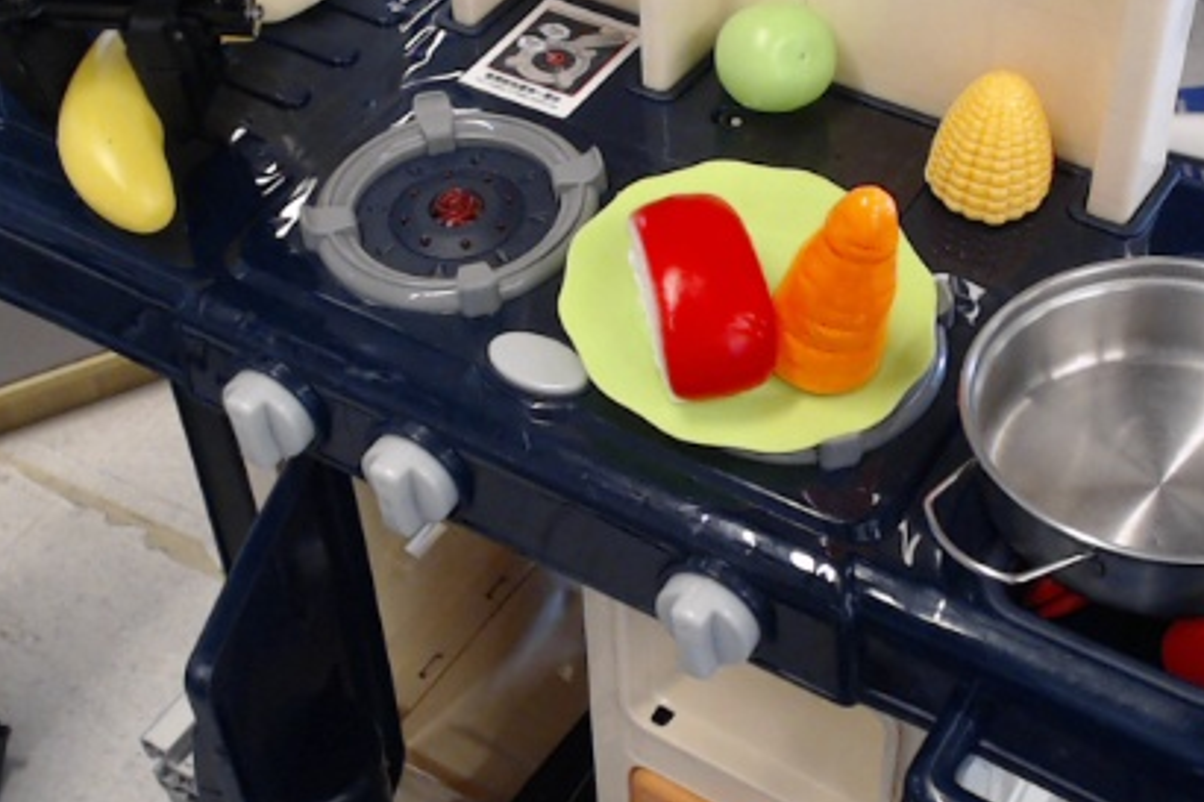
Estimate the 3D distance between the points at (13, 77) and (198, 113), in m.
0.05
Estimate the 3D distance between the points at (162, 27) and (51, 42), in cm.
6.1
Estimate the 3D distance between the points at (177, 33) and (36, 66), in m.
0.06
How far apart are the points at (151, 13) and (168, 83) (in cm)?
2.3
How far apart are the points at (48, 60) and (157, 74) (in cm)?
4.7
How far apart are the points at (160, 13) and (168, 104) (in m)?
0.03
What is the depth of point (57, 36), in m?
0.53
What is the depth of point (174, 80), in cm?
49.9
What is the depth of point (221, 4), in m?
0.49
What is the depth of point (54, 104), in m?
0.53
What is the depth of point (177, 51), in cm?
49.0
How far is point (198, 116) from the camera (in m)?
0.52
